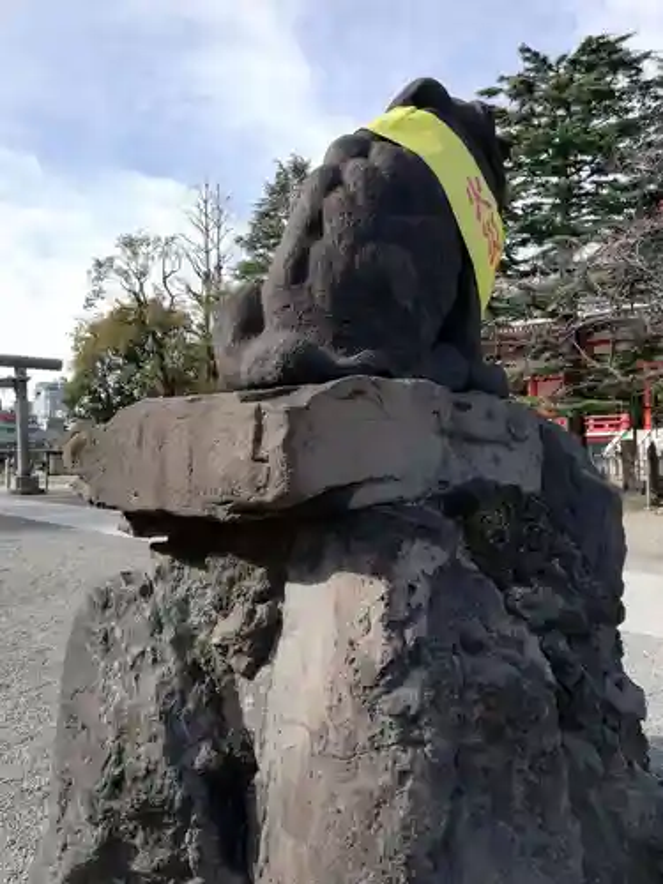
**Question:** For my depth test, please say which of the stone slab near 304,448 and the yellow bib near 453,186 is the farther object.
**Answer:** The yellow bib, by depth.

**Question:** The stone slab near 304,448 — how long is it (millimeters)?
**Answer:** Roughly 1065 mm.

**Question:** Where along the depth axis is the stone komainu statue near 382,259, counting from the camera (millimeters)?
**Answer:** Maybe 3353 mm.

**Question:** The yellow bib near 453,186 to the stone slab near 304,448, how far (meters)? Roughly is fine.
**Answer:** Close to 1.04 m.

